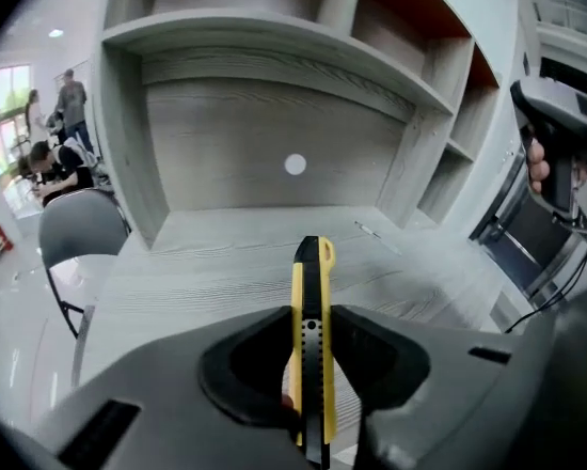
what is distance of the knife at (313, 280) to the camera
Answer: 10.7cm.
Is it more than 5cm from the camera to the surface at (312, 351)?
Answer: Yes.
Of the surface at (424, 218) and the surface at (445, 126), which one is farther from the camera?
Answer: The surface at (424, 218).
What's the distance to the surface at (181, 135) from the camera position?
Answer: 25.3cm.
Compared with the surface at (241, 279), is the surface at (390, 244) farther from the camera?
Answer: Yes.
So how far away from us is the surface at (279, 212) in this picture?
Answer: 39.8cm.
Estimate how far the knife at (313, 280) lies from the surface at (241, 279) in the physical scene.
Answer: 17.2cm.
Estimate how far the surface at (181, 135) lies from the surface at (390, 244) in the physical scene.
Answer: 52.1cm.
